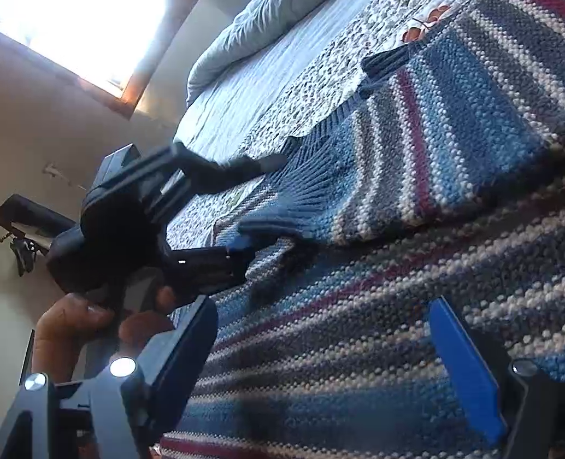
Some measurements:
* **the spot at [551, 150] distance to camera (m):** 0.091
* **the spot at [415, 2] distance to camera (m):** 0.272
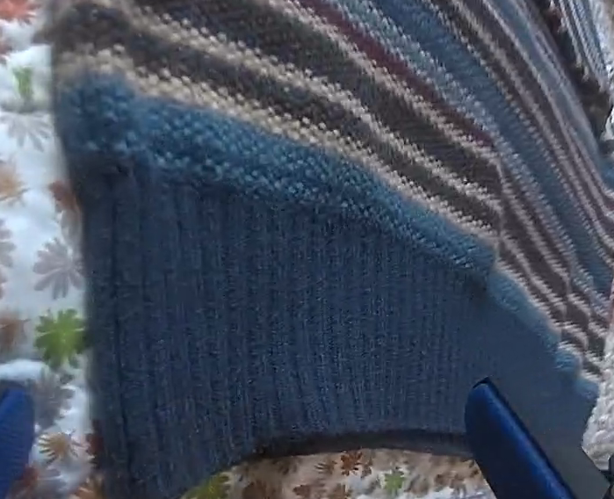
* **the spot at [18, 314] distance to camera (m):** 0.107
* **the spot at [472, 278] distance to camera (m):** 0.256
